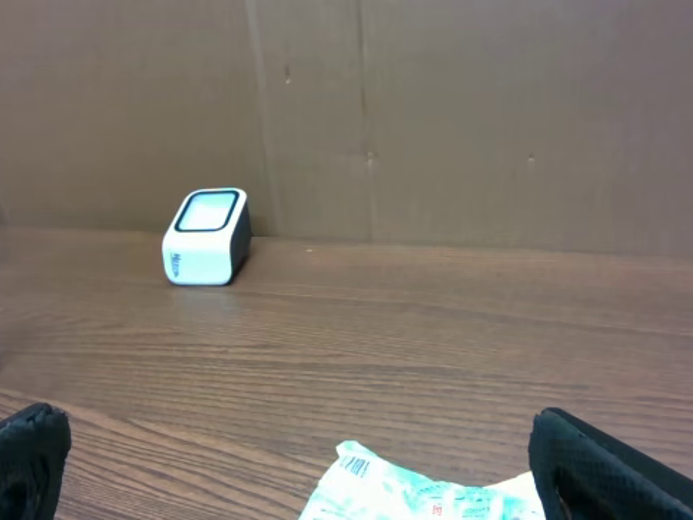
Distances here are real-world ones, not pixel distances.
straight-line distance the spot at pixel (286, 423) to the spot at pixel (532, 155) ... 16.2 inches.
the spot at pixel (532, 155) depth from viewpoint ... 22.1 inches.
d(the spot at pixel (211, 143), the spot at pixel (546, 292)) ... 19.1 inches.
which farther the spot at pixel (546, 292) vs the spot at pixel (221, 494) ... The spot at pixel (546, 292).
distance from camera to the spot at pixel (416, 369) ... 16.0 inches.
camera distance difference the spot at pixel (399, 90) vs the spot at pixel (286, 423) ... 8.5 inches.
